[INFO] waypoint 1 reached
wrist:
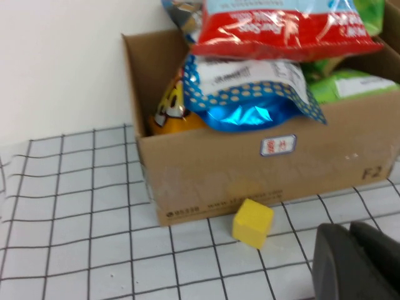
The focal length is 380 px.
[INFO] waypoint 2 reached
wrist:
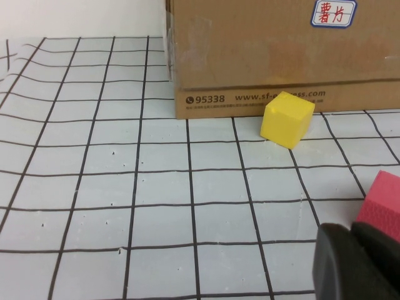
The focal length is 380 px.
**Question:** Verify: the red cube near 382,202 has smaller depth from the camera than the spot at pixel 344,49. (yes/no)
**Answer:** yes

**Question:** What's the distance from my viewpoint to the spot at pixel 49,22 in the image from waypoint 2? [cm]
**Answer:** 53.7

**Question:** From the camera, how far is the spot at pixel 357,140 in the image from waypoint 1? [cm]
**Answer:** 42.4

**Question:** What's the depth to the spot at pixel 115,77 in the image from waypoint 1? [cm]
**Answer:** 56.1

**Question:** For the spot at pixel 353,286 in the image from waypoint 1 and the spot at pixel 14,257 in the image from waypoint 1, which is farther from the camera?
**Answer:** spot at pixel 14,257 in the image from waypoint 1

